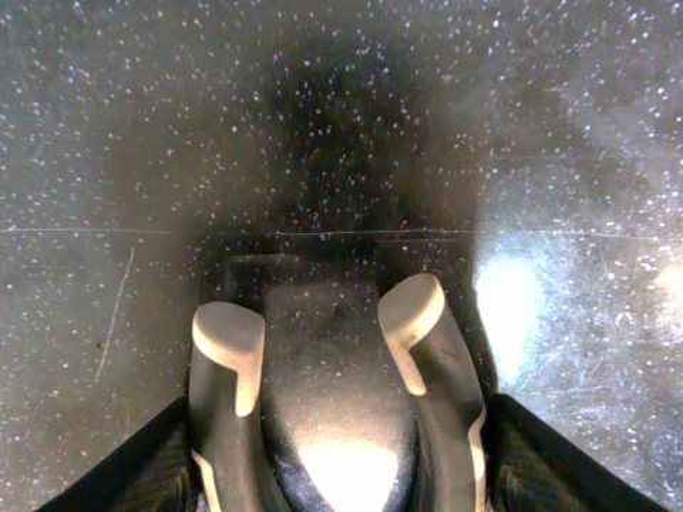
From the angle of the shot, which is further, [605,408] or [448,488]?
[605,408]

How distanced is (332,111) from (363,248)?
2.5 centimetres

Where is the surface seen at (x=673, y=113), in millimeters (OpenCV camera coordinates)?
(58, -25, 81)

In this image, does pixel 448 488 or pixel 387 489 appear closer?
pixel 448 488

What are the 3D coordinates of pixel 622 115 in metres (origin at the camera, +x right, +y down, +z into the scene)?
(0.049, -0.024, 0.081)

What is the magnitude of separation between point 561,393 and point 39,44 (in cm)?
11.6

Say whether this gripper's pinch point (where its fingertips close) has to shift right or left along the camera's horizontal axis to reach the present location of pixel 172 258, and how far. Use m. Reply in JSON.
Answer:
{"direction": "left", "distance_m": 0.029}

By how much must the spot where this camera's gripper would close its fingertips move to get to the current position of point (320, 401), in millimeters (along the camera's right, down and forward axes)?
(-2, -6, -2)

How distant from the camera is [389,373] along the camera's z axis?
94 millimetres

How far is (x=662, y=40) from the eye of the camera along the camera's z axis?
0.253 feet

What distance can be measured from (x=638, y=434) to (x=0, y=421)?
0.14 m

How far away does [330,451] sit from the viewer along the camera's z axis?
0.10 meters

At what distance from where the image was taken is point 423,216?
0.277 ft

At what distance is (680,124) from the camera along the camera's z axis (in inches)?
3.22

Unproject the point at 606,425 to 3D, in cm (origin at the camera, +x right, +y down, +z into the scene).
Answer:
(5.8, 3.7, 10.1)

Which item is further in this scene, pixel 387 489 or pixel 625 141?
pixel 387 489

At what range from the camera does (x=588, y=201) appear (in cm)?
8.5

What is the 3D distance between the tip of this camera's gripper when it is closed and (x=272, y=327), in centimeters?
2.6

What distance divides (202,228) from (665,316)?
9.2 centimetres

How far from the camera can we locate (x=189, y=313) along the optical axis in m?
0.09

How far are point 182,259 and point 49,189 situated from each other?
26mm

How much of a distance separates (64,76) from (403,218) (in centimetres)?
6.2

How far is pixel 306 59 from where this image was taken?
0.246 ft

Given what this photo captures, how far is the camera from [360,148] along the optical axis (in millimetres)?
80
